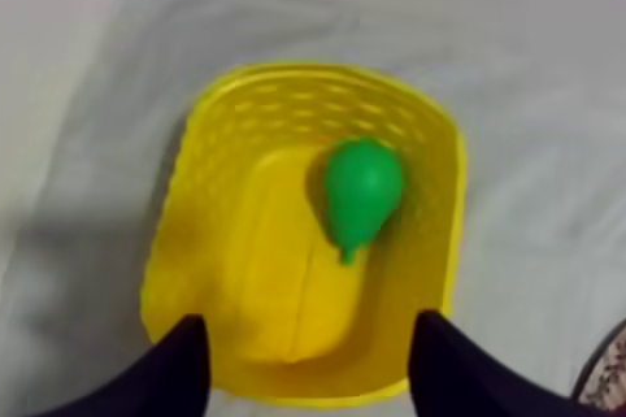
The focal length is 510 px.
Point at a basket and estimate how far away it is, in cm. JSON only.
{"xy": [308, 315], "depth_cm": 41.0}
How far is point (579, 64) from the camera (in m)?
0.47
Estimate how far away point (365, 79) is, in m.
0.35
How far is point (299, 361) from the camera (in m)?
0.40
